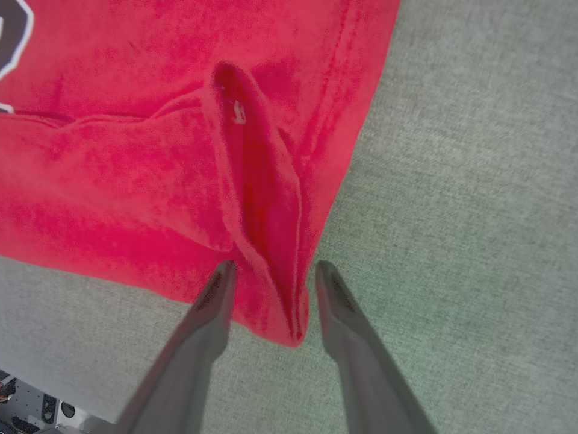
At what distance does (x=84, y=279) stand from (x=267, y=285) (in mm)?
92

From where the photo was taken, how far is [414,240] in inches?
4.49

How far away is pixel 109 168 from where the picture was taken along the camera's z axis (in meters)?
0.114

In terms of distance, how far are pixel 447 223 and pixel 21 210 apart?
0.598 feet

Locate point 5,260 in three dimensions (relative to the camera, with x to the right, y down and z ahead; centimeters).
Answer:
(-14.7, 2.2, 14.1)

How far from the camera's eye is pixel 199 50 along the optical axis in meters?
0.109

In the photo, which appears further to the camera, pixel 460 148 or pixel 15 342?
pixel 15 342

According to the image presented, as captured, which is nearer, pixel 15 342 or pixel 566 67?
pixel 566 67

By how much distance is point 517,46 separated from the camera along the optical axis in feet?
0.338

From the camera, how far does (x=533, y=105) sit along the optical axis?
0.105 meters

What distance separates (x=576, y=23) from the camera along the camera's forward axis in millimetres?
101

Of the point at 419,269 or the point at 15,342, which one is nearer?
the point at 419,269

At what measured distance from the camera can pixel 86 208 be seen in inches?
4.85

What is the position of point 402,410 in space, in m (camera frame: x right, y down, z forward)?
(0.023, 0.039, 0.061)

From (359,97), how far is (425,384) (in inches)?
4.54

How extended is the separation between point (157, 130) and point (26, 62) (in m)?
0.070

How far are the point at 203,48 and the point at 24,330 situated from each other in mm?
170

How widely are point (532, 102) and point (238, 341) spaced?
145 millimetres

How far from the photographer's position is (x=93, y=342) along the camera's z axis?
14.1 centimetres

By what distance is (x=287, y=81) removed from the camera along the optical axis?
0.345ft

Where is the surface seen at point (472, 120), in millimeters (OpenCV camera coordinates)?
(65, -34, 107)
